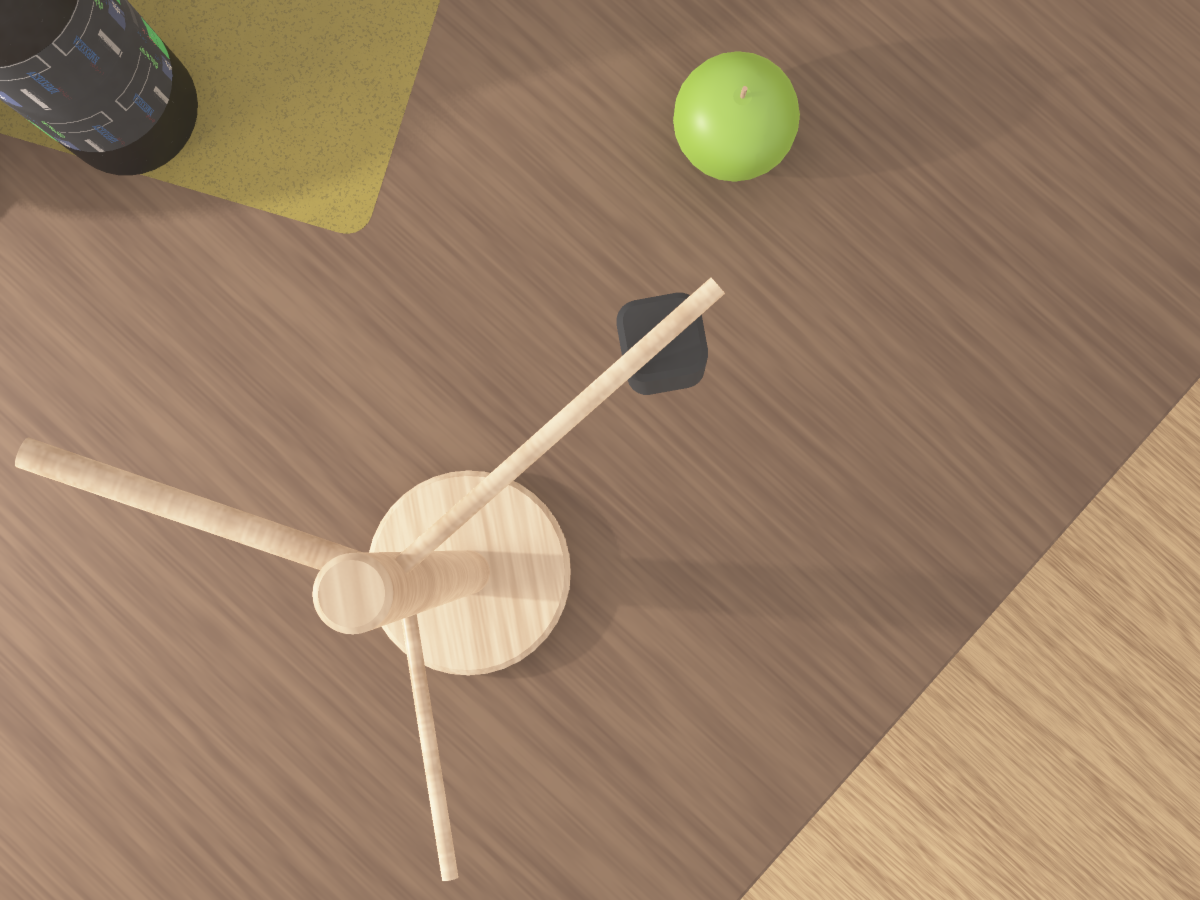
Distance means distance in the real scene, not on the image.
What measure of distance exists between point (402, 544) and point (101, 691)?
7.00 inches

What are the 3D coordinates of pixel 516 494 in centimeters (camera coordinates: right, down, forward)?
(-4.3, 2.3, 63.7)

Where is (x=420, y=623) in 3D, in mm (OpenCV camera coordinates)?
(-93, 90, 632)

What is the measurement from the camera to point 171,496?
421mm

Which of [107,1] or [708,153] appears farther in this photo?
[708,153]

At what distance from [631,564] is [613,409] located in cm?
8.3

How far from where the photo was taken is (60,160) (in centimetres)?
66.6

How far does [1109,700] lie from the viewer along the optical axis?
1538 mm

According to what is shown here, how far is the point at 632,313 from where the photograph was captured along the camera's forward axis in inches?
14.38

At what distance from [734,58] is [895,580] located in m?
0.282

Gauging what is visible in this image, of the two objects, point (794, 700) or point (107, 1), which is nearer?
point (107, 1)

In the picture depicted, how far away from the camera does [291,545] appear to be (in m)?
0.427

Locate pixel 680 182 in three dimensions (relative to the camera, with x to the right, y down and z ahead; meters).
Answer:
(0.044, -0.145, 0.664)

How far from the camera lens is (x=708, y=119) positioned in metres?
0.610

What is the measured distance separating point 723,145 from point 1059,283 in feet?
0.660

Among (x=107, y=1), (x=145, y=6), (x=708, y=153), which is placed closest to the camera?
(x=107, y=1)

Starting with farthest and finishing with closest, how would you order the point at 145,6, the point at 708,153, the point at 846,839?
the point at 846,839
the point at 145,6
the point at 708,153

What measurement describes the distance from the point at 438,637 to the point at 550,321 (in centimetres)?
17.7

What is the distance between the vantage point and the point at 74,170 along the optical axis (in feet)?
2.185

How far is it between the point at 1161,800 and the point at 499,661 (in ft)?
3.990

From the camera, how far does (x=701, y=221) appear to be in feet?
2.173

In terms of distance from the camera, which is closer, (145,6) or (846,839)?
(145,6)

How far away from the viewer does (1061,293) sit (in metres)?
0.658
